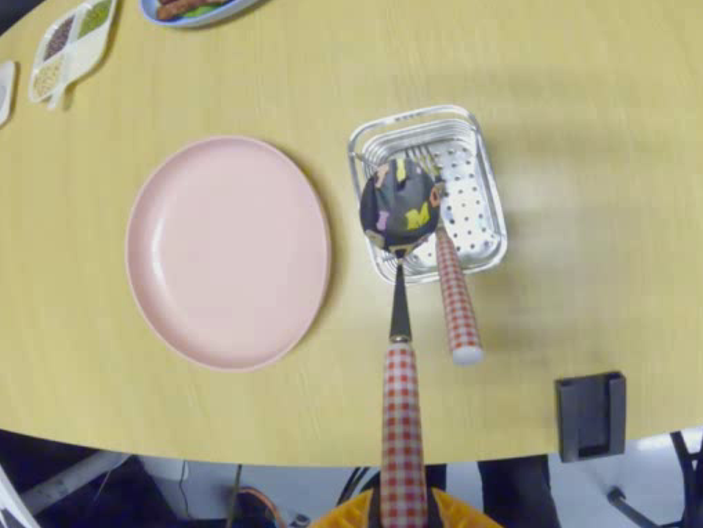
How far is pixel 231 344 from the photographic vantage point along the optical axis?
0.370 metres

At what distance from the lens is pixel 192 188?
0.377m

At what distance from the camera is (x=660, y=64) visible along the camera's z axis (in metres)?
0.262

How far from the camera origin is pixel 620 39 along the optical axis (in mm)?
271

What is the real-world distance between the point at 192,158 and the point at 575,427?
1.321 ft

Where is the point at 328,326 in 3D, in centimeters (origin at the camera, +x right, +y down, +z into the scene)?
(-1.9, 5.7, 35.3)

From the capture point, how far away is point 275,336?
355 millimetres

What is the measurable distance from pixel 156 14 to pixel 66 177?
9.06 inches

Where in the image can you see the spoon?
[402,351]

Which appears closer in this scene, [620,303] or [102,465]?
[620,303]

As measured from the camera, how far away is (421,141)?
31.2 centimetres

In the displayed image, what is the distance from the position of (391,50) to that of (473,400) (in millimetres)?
331

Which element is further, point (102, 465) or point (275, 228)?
point (102, 465)

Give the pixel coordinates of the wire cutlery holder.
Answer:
[470,201]

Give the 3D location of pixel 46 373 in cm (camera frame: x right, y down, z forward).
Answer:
(-41.2, 14.7, 46.5)

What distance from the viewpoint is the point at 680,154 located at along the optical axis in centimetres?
26.3

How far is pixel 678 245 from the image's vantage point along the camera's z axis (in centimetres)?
26.8

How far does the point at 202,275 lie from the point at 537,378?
29.6 centimetres

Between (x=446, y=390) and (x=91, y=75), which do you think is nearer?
(x=446, y=390)
